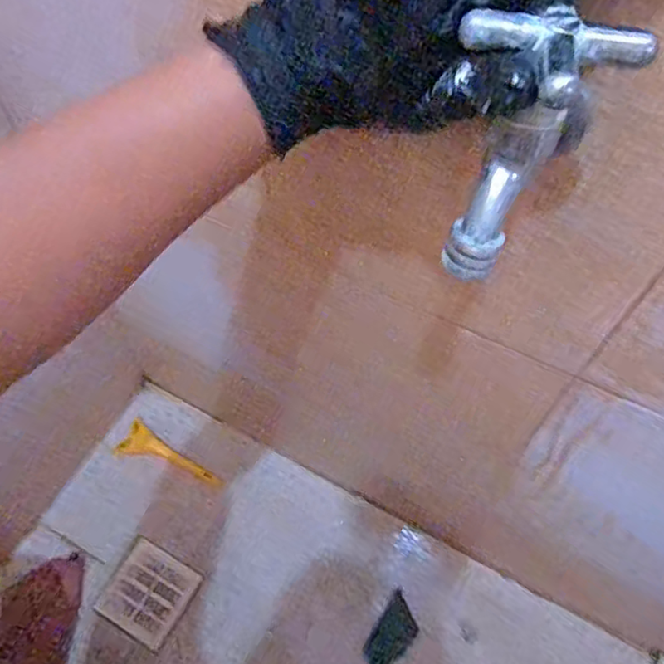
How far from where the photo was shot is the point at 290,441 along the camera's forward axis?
0.826 metres

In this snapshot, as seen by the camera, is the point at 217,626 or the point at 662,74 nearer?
the point at 662,74

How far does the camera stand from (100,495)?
30.99 inches

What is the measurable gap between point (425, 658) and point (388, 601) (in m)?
0.075

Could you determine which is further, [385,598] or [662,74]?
[385,598]

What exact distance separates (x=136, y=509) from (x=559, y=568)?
0.542m

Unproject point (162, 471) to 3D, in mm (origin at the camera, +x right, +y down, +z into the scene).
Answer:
(-230, 190, 811)

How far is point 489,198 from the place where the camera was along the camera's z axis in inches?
9.22

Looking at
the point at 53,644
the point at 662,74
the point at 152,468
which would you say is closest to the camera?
the point at 662,74

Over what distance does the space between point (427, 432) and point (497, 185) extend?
605 mm

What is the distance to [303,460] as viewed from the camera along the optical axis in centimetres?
82.2

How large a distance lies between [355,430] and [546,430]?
0.385m

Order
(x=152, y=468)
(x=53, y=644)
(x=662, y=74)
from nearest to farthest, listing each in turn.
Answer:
(x=662, y=74) < (x=53, y=644) < (x=152, y=468)

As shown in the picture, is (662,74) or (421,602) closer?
(662,74)

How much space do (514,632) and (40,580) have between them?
576 millimetres

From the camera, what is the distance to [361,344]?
2.697 feet

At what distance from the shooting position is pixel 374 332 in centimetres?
81.7

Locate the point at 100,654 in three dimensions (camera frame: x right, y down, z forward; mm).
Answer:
(-275, 382, 706)

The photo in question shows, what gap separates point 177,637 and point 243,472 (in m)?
0.212

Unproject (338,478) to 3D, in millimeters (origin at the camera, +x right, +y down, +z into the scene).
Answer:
(8, 199, 817)

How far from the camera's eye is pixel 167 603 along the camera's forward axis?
2.430 feet

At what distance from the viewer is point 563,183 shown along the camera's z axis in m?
0.288

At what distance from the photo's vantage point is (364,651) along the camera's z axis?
72.4cm
